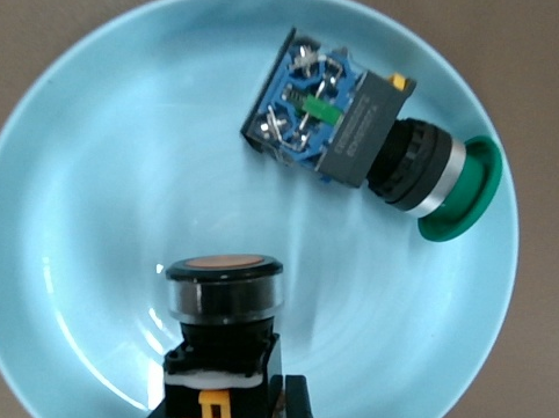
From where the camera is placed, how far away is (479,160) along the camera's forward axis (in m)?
0.148

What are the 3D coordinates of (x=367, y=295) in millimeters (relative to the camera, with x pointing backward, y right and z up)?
(-180, 35, -35)

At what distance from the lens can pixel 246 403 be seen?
109 mm

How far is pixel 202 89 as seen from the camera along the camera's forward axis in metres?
0.154

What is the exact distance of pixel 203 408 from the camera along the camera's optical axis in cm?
10.9

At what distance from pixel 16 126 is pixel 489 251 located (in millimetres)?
166

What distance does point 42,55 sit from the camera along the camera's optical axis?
148mm

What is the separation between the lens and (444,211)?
0.150m

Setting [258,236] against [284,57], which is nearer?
[284,57]

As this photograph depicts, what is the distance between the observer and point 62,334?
163mm

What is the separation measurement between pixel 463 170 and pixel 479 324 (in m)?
0.067

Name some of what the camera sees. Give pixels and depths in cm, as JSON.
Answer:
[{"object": "green switch", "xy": [375, 140], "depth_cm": 13.8}, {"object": "orange switch", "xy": [222, 354], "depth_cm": 11.6}]

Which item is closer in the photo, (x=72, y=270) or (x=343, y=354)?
(x=72, y=270)

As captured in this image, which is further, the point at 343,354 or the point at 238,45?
the point at 343,354

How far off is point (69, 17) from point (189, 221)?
78 mm

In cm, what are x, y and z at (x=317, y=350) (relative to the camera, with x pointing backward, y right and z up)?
(-18.2, 1.5, -5.8)

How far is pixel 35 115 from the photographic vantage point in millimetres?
134

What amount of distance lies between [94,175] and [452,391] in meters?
0.159
